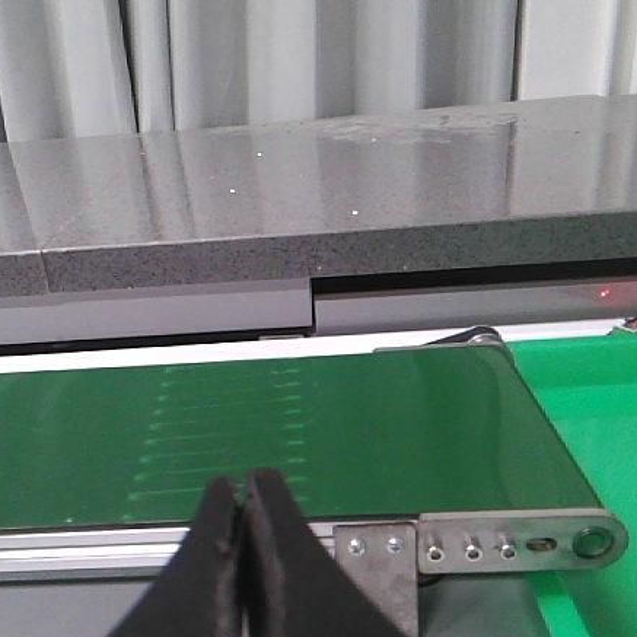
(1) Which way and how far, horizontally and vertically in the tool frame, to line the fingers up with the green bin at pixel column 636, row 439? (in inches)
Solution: 9.3 inches to the right, 5.5 inches down
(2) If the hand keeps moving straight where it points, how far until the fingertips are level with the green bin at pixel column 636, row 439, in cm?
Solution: 28.0 centimetres
